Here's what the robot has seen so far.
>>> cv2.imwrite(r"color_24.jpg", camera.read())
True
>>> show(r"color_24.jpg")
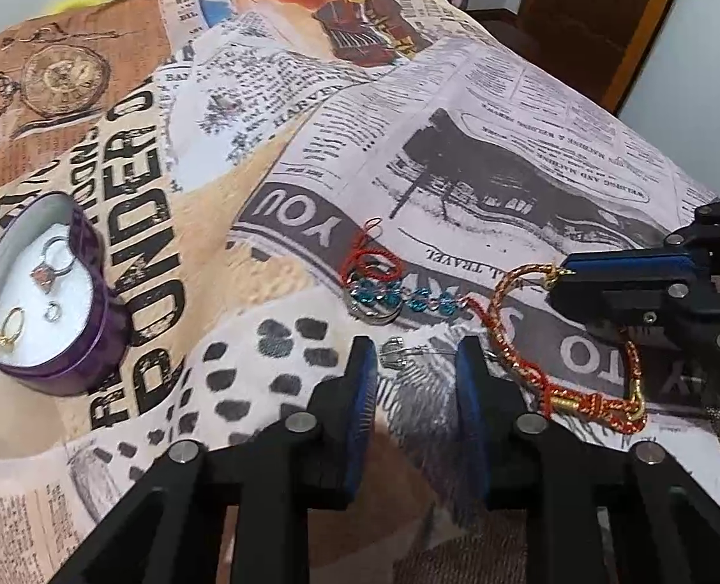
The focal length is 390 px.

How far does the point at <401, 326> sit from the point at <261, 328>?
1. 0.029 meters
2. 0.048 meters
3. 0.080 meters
2.
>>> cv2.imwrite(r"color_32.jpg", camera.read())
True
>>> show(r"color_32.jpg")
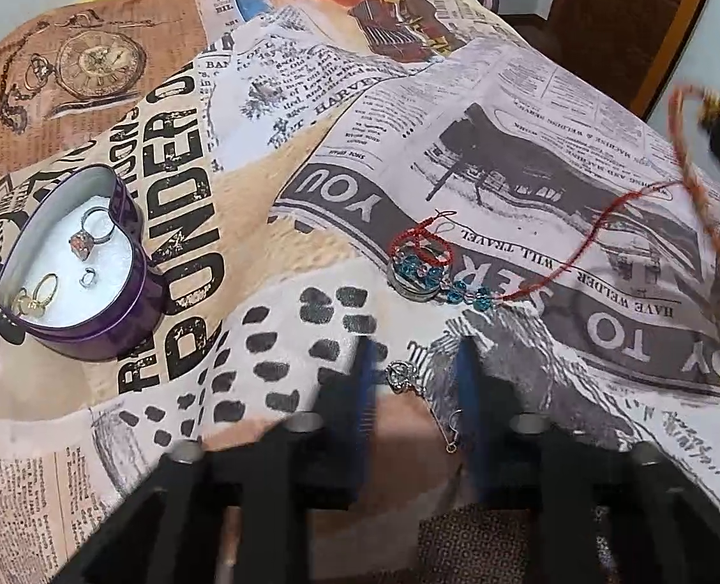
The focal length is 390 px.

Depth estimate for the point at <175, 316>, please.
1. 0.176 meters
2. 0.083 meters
1.
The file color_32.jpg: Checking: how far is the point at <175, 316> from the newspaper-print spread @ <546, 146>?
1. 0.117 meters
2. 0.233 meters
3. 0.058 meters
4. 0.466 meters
2.
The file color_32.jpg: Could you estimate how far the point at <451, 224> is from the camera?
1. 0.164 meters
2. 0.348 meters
1.
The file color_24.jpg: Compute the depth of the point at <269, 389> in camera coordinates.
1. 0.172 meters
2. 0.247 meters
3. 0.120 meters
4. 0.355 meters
3.
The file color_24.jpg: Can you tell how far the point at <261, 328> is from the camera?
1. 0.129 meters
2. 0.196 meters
1.
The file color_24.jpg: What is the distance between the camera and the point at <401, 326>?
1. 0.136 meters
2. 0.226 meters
1.
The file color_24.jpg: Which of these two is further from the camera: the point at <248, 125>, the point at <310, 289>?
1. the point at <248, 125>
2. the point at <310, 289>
1.
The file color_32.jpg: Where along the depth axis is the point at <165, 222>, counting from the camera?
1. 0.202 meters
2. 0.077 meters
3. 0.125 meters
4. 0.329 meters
1.
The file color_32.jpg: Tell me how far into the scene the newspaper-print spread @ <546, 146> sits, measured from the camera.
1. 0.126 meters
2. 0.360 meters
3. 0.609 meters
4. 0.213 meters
4.
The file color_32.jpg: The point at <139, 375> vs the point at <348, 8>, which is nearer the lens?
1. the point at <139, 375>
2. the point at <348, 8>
1.
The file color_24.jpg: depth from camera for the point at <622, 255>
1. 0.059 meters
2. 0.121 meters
2.
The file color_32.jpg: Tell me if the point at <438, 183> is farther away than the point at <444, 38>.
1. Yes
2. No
2.
